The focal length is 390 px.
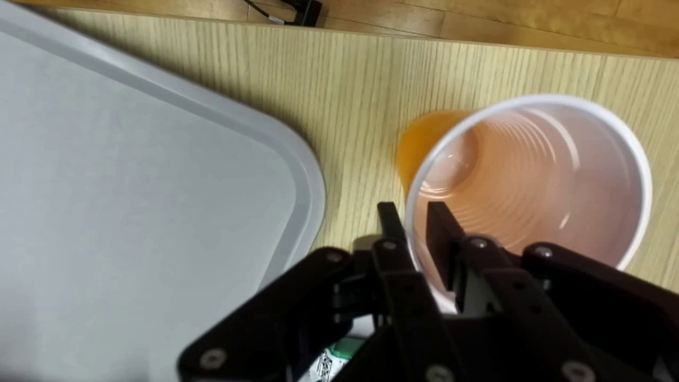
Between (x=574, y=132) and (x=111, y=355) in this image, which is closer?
(x=574, y=132)

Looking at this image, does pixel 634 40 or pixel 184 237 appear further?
pixel 634 40

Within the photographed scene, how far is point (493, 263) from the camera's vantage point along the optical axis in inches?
4.39

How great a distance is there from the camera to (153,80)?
0.721 feet

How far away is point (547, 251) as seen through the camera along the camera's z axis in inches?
4.75

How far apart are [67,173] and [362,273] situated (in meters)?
0.225

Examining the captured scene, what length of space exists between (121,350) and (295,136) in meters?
0.213

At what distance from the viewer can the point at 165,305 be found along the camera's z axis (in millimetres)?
280

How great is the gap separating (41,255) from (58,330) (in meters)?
0.060

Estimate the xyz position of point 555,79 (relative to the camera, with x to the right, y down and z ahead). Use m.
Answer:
(0.135, -0.068, 0.247)

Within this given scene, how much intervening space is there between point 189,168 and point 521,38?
0.928 meters

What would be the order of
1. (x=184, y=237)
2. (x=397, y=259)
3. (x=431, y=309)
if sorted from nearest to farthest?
(x=431, y=309)
(x=397, y=259)
(x=184, y=237)

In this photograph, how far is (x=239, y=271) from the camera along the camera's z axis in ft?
0.900

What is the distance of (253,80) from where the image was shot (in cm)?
23.9

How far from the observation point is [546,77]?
246mm

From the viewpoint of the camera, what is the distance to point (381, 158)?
25.8 cm

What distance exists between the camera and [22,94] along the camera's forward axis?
232 mm

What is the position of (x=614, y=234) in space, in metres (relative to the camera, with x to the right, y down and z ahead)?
(0.110, 0.020, 0.157)

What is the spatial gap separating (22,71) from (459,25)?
88.9cm

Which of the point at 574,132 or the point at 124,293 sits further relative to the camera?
the point at 124,293

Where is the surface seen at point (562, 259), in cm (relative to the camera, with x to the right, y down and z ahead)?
(6.6, 2.2, 11.6)

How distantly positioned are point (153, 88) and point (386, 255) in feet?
0.602

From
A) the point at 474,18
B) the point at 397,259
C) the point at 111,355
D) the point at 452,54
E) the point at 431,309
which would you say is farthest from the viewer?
the point at 474,18
